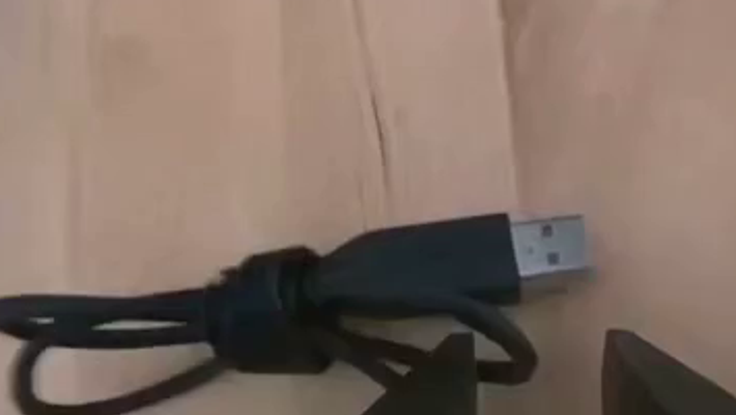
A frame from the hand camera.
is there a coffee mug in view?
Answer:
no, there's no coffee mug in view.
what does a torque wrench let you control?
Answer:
it lets you control how tightly a bolt or nut is turned.
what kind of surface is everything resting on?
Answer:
it's a light-coloured wooden surface with visible grain.
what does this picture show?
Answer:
a bundled black usb cable lies on a light wooden surface, with two dark gripper tips at the bottom edge.
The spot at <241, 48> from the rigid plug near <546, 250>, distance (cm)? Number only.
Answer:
8.0
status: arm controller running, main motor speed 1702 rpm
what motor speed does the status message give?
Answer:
1702 rpm
